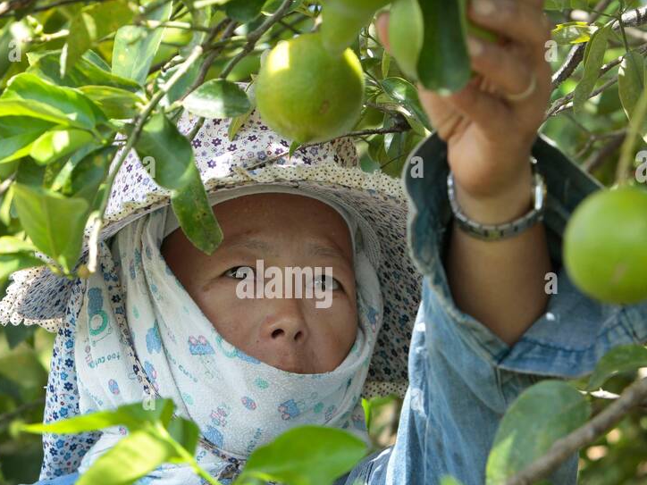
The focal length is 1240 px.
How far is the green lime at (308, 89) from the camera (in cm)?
68.7
